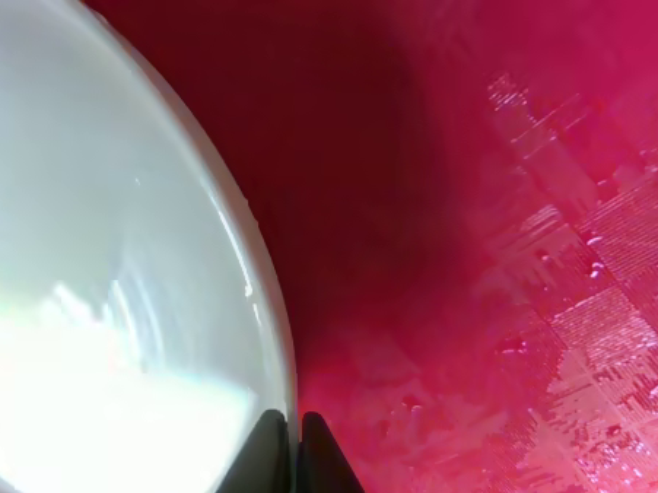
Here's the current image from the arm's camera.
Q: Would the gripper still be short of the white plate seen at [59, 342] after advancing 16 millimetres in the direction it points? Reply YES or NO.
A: YES
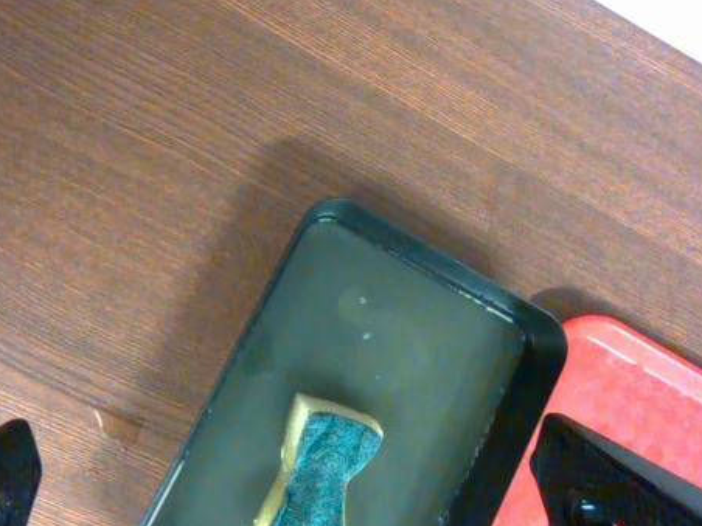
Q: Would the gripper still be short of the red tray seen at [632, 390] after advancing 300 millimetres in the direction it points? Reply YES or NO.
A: NO
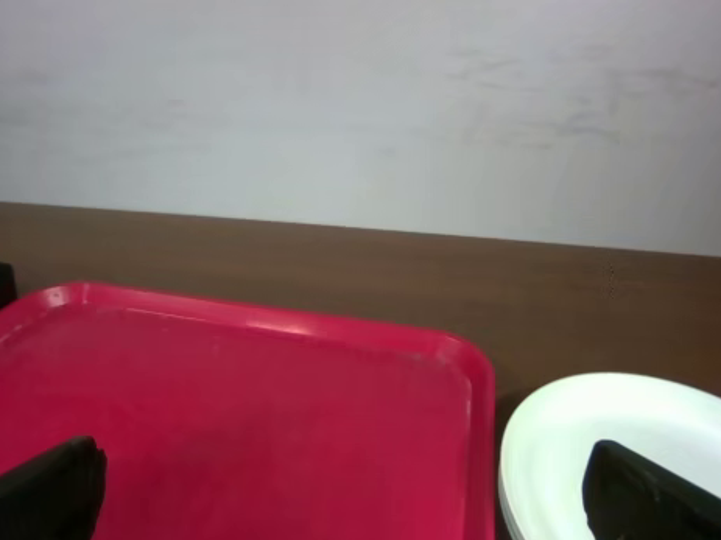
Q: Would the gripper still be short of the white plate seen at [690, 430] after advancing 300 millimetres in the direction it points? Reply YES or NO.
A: NO
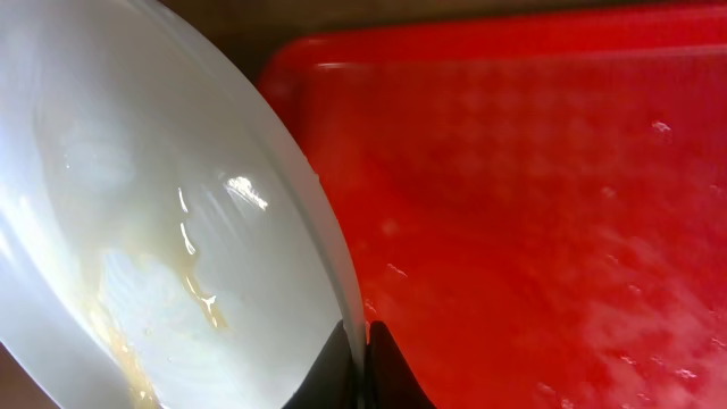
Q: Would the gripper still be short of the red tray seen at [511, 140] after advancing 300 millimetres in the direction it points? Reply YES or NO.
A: NO
